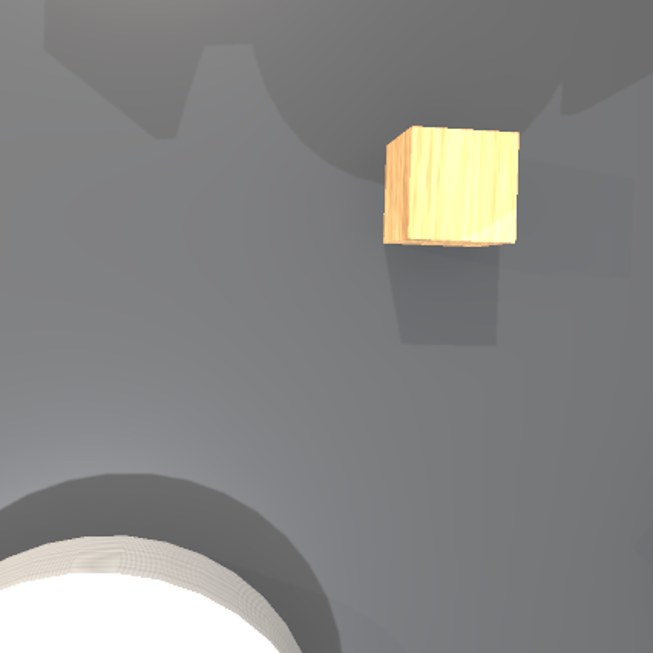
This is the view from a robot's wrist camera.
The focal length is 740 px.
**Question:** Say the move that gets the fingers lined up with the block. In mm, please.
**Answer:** Right: 26 mm; up: 11 mm.

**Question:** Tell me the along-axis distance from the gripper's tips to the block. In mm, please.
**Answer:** 88 mm.

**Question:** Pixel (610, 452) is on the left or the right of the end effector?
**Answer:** Right.

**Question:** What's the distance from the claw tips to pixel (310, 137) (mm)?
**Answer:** 115 mm.

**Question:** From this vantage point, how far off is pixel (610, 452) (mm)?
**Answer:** 207 mm.

